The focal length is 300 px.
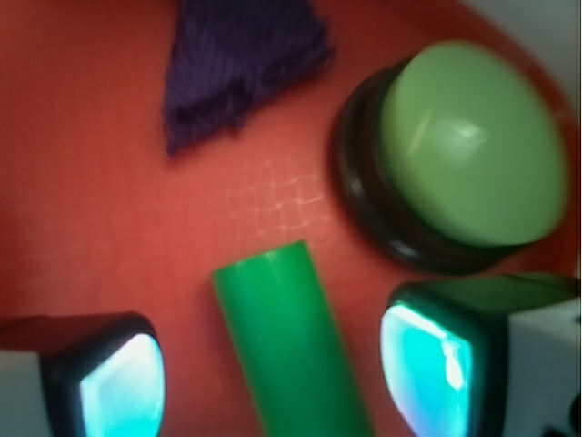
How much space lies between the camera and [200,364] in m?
0.107

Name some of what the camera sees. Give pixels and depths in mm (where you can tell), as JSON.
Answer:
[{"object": "green button", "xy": [458, 155]}, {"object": "dark blue cloth", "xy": [239, 64], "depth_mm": 123}, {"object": "cylinder", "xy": [288, 346], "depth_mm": 91}]

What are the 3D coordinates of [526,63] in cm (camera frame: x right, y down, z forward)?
(13.1, -8.4, 14.2)

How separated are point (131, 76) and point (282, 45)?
0.066 meters

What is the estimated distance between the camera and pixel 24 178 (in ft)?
0.353

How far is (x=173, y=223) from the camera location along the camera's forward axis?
0.377ft

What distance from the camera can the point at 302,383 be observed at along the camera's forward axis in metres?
0.089

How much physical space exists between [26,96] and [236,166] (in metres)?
0.092

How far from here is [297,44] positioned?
12.8 centimetres

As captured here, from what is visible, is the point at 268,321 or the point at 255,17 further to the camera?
the point at 255,17

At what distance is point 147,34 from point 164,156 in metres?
0.059

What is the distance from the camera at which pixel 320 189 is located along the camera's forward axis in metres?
0.126

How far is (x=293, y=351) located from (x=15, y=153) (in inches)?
5.03

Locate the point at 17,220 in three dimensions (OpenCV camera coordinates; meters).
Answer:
(-0.097, -0.001, 0.105)

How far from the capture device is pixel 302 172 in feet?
0.415

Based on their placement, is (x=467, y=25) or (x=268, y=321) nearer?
(x=268, y=321)

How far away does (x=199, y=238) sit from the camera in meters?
0.115
